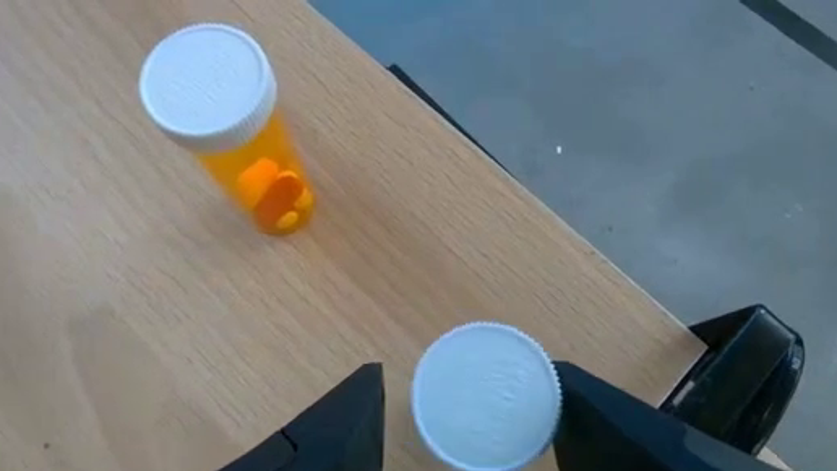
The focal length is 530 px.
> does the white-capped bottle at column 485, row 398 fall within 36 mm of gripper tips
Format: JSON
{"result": true}
